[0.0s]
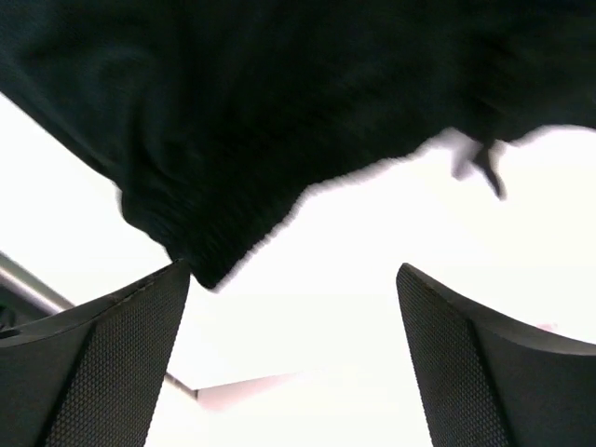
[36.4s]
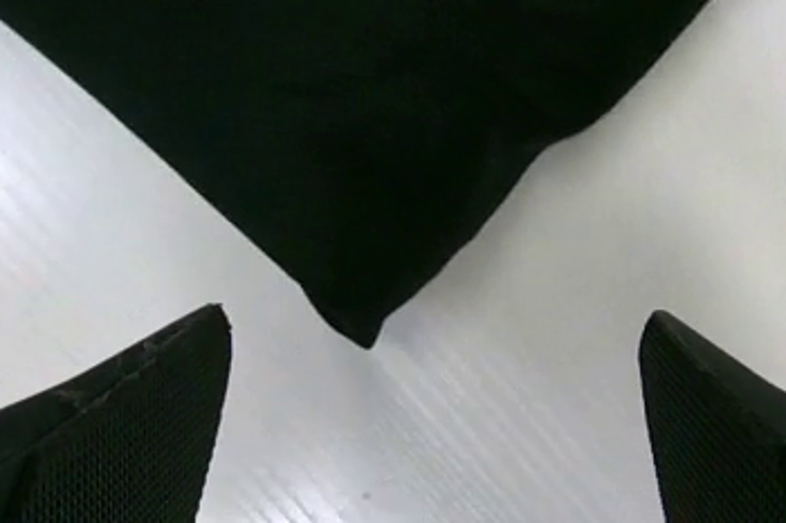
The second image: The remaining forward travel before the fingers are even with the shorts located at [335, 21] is seven centimetres.
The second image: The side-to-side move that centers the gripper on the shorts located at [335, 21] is two centimetres to the left.
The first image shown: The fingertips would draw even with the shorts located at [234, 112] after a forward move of six centimetres.
